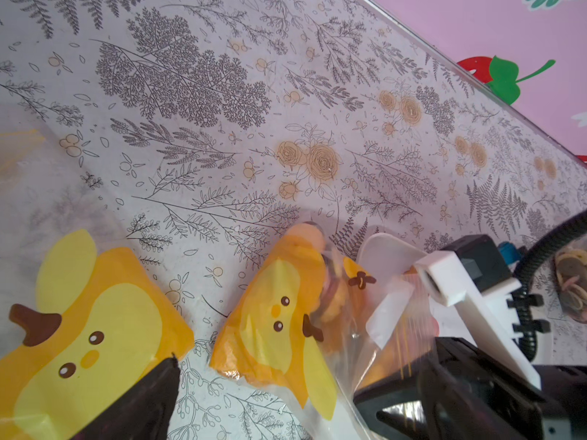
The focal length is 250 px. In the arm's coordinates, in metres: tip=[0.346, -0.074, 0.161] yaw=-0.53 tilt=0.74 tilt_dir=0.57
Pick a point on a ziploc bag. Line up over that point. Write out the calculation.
Ziploc bag: pixel (281, 335)
Where the gripper would land: (251, 323)
Gap right in the image: about 0.023 m
Gap up in the image: about -0.009 m
Image right, in the arm's axes = (cos(yaw), sin(yaw)) = (cos(-0.53), sin(-0.53)) = (0.863, -0.506)
Image up, in the arm's axes = (-sin(yaw), cos(yaw)) = (0.506, 0.863)
Move = gap right * image right + gap up * image up = 0.023 * (0.863, -0.506) + (-0.009) * (0.506, 0.863) = (0.015, -0.019) m
Target = tip + move = (0.346, -0.074) + (0.015, -0.019) = (0.361, -0.093) m
Distance to move = sqrt(0.015^2 + (-0.019)^2) = 0.024 m
Lined up already (within 0.02 m)? 0.024 >= 0.02, so no
